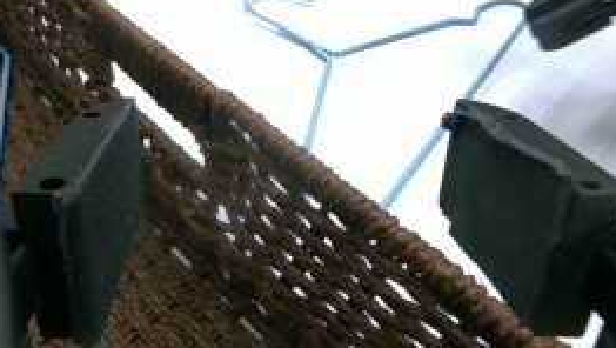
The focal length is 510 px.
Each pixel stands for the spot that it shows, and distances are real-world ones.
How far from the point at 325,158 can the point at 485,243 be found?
0.230 m

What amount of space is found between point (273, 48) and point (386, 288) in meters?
0.276

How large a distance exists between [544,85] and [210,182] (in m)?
0.315

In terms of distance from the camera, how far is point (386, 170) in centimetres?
33.5

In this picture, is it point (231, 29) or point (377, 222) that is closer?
point (377, 222)

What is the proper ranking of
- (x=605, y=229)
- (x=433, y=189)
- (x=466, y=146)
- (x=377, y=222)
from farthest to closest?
(x=433, y=189)
(x=377, y=222)
(x=466, y=146)
(x=605, y=229)

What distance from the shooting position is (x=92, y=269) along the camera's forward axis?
80 millimetres

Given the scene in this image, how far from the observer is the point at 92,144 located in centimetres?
8.7

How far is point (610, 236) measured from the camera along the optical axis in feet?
0.277

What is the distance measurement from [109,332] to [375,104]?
23.7 cm

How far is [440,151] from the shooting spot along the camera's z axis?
35.5 cm

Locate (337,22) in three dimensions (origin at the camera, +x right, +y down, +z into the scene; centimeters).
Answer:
(2.4, -12.9, 43.8)

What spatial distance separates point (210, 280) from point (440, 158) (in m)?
0.179

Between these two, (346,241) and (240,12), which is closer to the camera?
(346,241)

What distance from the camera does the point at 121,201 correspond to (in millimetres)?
96

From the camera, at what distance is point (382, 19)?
1.476 ft

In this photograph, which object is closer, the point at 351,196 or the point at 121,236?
the point at 121,236

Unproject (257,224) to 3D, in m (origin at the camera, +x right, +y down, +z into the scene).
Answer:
(-0.021, 0.020, 0.204)

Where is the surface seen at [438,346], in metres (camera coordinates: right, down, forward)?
(0.040, 0.053, 0.161)

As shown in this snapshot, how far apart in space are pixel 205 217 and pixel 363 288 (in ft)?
0.278

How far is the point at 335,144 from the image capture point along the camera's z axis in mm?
342

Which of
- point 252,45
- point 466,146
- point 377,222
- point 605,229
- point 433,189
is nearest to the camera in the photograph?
point 605,229

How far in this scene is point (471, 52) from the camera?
437mm
